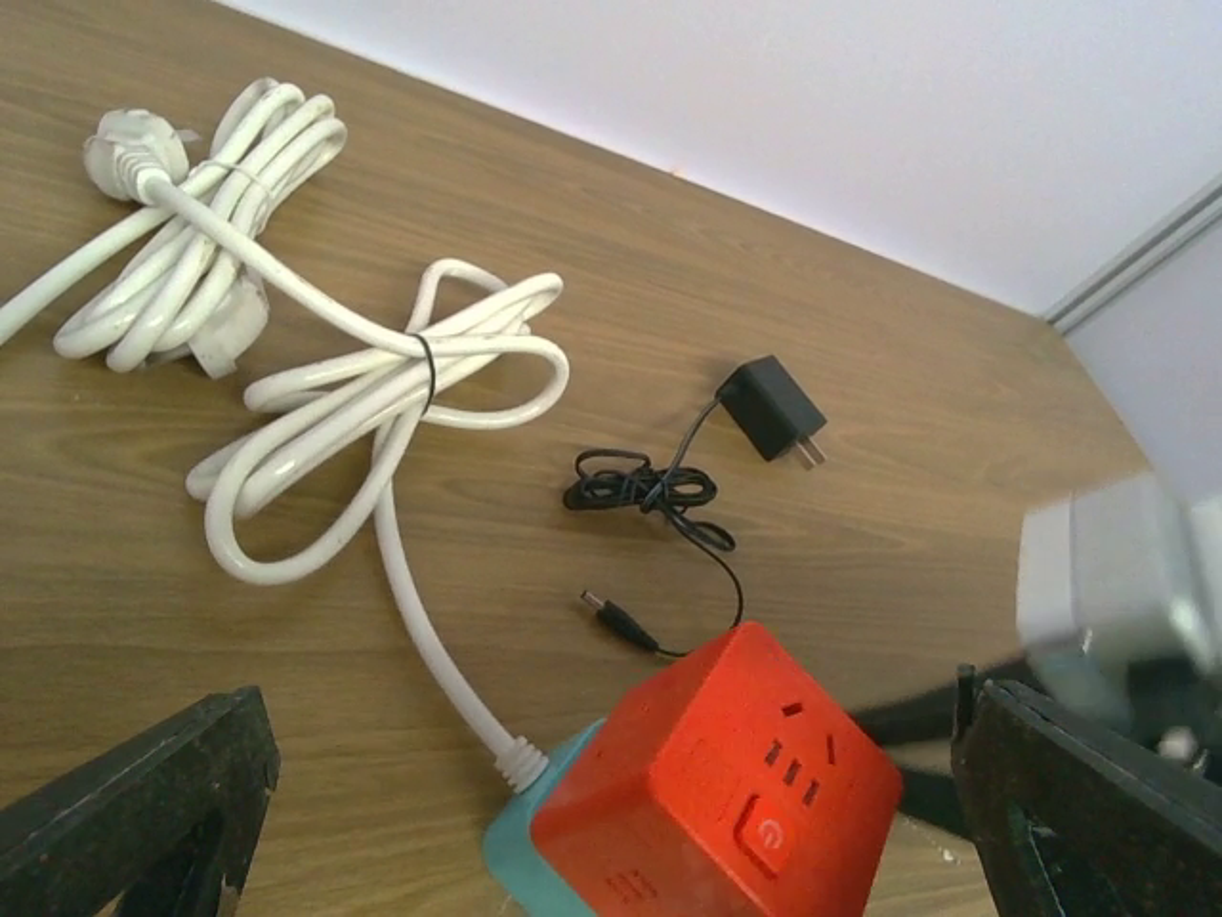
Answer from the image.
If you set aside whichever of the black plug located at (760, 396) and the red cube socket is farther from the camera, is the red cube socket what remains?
Yes.

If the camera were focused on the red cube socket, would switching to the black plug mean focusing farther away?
Yes.

